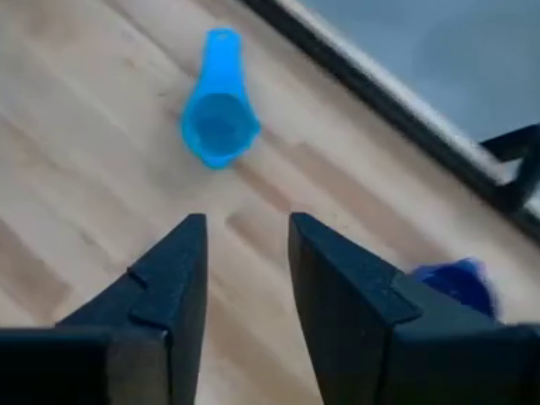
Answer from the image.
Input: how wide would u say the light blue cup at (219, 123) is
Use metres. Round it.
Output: roughly 0.06 metres
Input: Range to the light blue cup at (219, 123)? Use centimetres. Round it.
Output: roughly 43 centimetres
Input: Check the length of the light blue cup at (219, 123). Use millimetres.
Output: roughly 107 millimetres
